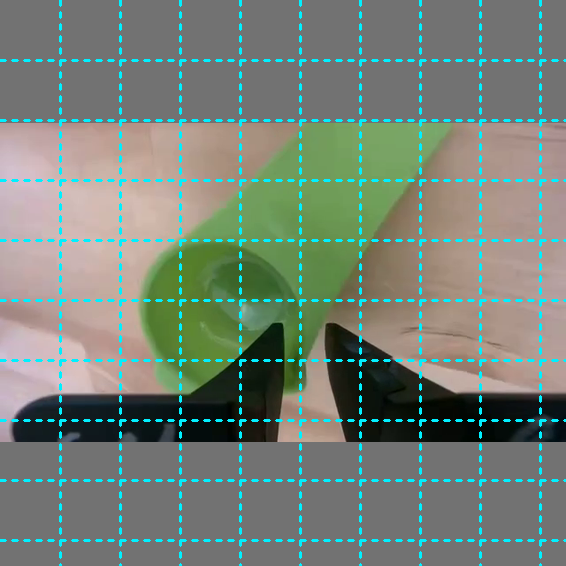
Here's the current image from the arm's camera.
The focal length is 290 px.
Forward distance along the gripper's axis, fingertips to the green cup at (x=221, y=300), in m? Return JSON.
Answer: {"answer_m": 0.022}
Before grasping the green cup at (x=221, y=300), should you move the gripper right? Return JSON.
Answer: {"answer": false}
